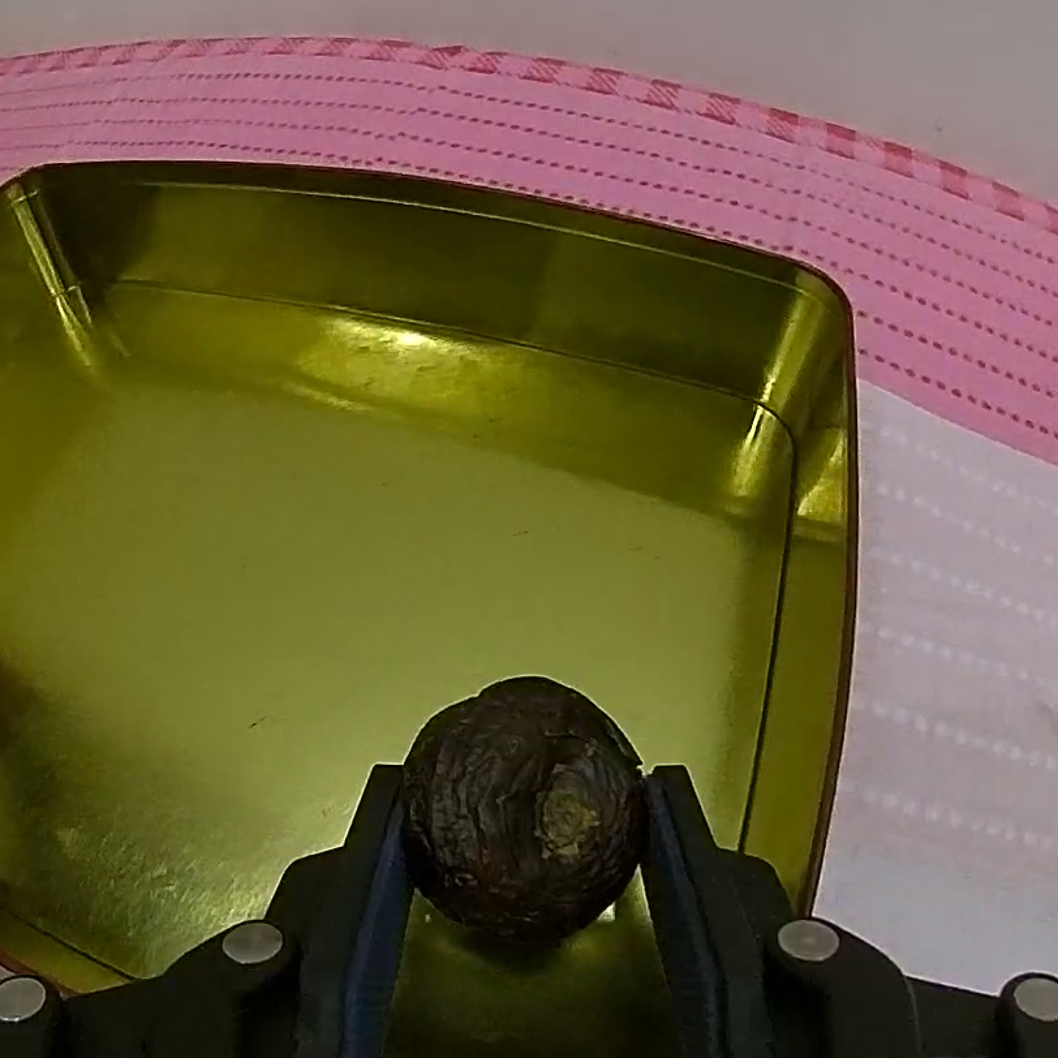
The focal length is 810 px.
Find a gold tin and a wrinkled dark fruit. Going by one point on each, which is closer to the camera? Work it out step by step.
Gold tin: at (326, 510), depth ~ 18.4 cm
Wrinkled dark fruit: at (520, 820), depth ~ 10.0 cm
Comparison: 10.0 < 18.4
Closer to the camera: wrinkled dark fruit
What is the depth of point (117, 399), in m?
0.20
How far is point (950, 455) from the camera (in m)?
0.20
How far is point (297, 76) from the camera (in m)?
0.29
